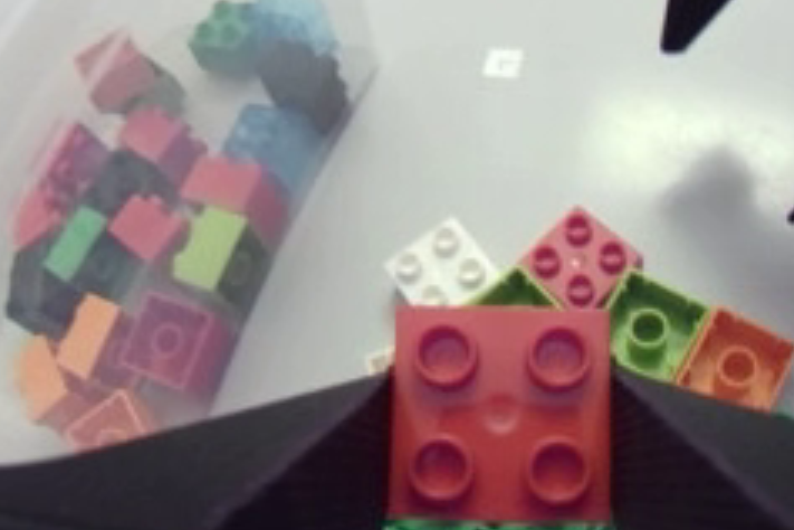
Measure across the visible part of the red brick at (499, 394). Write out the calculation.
True size ≈ 3.0 cm
Edges: (499, 306), (499, 524)
Apparent size = 524 − 306 = 218 px
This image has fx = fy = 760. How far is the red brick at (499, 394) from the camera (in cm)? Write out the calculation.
Depth = focal length × true size / apparent size = 760 × 3.0 / 218 = 10.5 cm
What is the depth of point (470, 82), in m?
0.330
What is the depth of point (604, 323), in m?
0.104
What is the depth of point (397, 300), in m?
0.283
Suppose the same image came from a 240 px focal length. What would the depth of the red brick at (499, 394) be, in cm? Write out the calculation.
Depth = focal length × true size / apparent size = 240 × 3.0 / 218 = 3.3 cm
